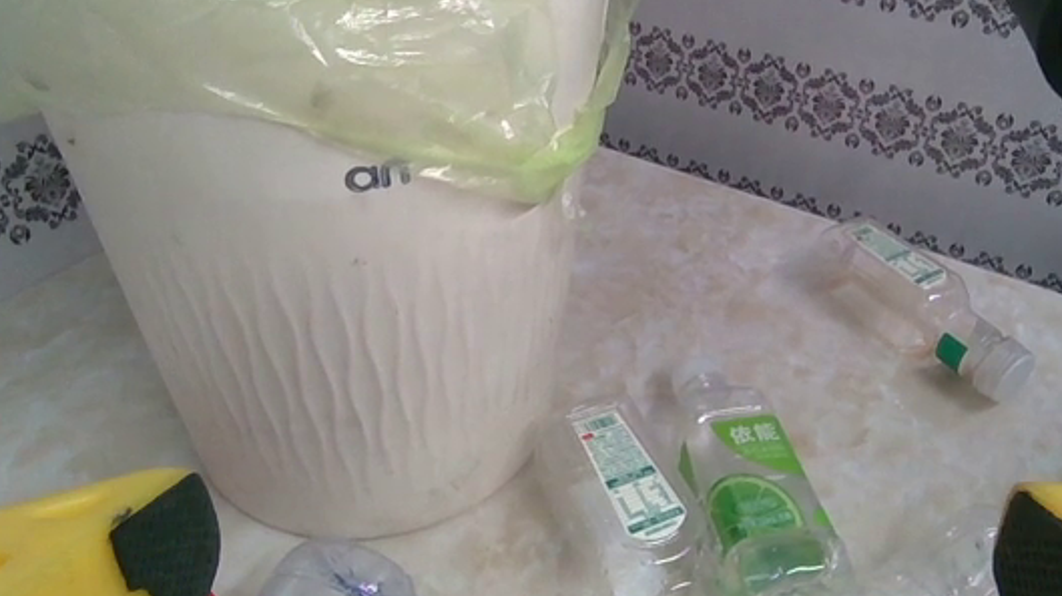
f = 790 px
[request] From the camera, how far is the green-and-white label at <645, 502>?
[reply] 37.8 cm
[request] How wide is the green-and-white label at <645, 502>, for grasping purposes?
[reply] 2.8 cm
